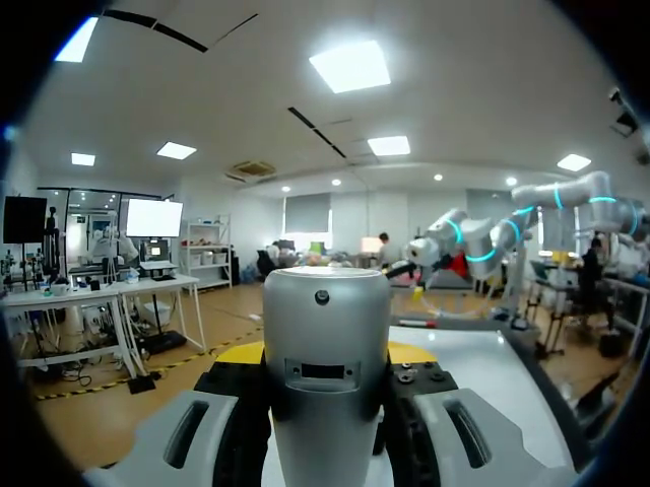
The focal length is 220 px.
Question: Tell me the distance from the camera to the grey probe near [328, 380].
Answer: ~0.2 feet.

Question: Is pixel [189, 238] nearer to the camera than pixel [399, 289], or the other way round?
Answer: Pixel [399, 289].

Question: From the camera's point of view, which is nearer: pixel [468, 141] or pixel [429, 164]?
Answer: Pixel [468, 141].

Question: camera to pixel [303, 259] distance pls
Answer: ~8.1 feet.

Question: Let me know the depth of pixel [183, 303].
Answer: ~9.7 feet.

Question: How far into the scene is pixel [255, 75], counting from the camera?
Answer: ~4.7 feet.

